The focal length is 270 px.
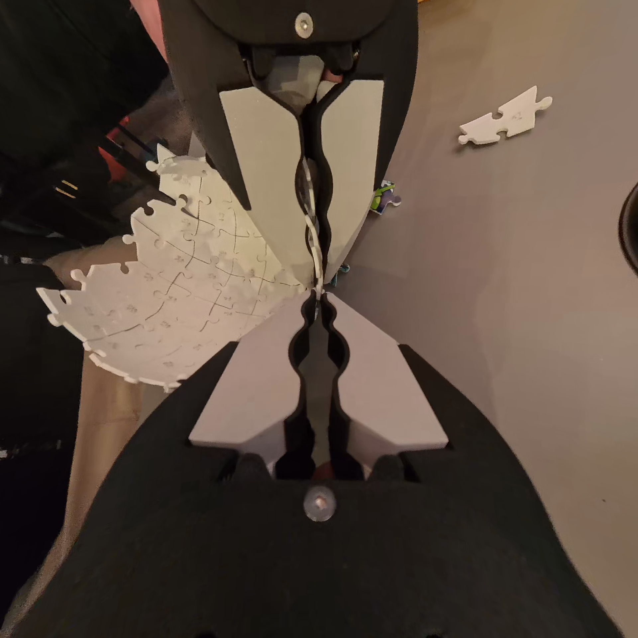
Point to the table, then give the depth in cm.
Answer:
(483, 310), 13.5 cm

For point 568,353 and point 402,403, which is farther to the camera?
point 568,353

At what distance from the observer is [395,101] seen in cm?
11.0

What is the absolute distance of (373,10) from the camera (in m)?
0.091

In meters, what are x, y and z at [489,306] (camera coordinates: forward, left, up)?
(0.135, -0.086, 0.006)

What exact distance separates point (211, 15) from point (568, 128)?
175mm

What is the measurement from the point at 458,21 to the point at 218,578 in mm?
310

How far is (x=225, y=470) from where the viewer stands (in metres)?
0.059

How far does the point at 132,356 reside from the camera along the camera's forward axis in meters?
0.137

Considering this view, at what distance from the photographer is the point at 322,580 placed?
4.1cm

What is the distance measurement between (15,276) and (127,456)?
324 mm

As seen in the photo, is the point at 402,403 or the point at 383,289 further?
the point at 383,289

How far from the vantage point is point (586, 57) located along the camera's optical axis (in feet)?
0.481

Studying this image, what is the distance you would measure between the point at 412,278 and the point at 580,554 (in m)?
0.132

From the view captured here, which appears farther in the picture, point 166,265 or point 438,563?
point 166,265

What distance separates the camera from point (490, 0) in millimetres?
182

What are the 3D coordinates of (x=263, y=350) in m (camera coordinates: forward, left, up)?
(0.091, 0.019, -0.011)

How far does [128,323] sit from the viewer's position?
0.149 meters
